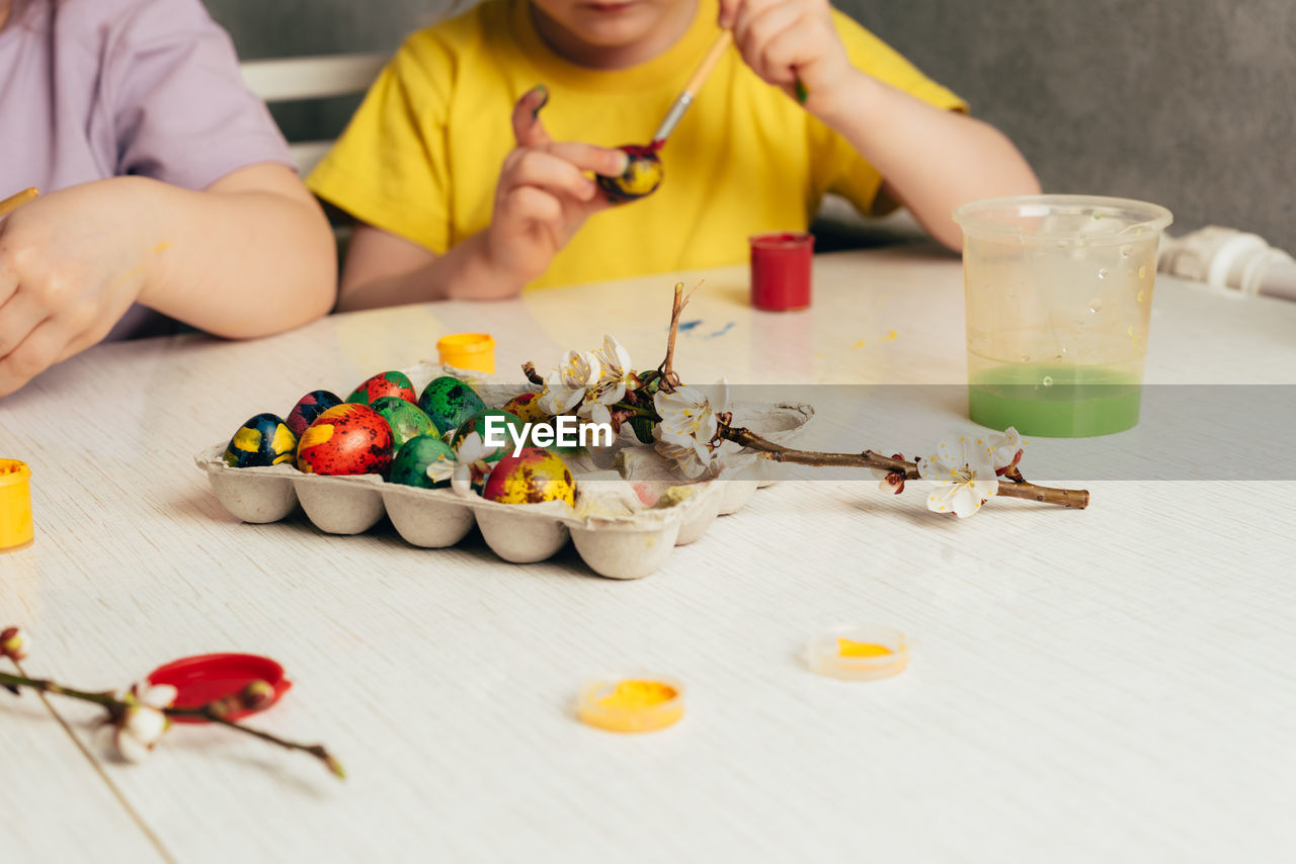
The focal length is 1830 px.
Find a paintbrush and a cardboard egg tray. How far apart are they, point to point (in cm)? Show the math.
Paintbrush: pixel (693, 88), depth ≈ 106.1 cm
Cardboard egg tray: pixel (521, 525), depth ≈ 60.9 cm
Offset across the image ≈ 24.0 cm
Depth offset = 106.1 − 60.9 = 45.2 cm
Straight-line distance = √(offset across the image² + depth offset²) = √(24.0² + 45.2²) = 51.2 cm
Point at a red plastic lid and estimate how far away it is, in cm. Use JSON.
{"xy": [218, 680], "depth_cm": 55.4}
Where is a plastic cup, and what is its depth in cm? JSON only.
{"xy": [1058, 310], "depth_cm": 73.2}
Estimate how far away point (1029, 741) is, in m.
0.51
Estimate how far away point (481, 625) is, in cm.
58.2
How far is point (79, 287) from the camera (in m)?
0.79
